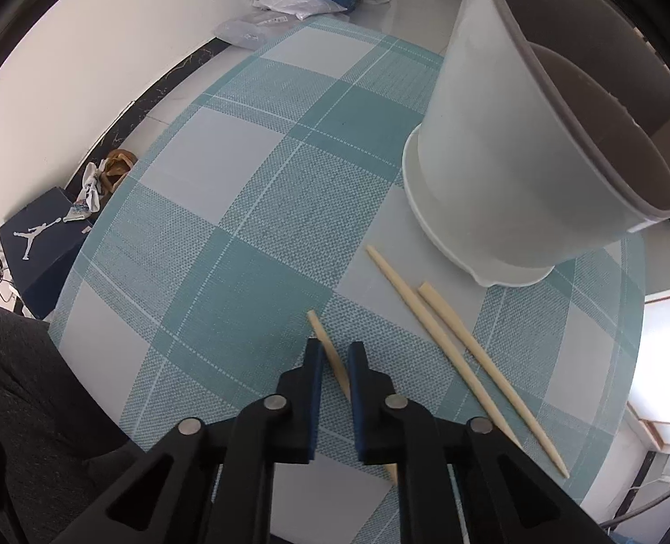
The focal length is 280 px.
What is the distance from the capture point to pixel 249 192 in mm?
143

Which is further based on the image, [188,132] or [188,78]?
[188,78]

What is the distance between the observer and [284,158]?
0.149 meters

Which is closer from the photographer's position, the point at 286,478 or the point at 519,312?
the point at 286,478

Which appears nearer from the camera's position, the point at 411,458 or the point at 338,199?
the point at 411,458

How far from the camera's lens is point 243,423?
59mm

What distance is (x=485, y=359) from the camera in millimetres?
124

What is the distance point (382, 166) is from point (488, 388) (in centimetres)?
13.9

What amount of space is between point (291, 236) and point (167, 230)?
73mm

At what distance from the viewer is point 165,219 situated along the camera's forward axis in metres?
0.136

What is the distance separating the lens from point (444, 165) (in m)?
0.101

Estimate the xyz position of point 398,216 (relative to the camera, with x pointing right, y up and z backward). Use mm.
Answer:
(34, 30, -144)

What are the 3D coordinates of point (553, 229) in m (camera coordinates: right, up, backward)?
(0.076, 0.016, -0.073)

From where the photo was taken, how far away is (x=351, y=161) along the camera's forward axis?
152mm

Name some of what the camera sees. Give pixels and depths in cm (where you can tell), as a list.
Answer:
- pale chopstick [319,329]: 12.8 cm
- navy shoe box [43,242]
- white utensil holder [490,157]: 7.3 cm
- teal checked cloth [244,179]: 14.5 cm

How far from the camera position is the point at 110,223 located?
0.133 metres

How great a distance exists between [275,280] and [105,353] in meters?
0.115

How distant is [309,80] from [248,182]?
99 mm
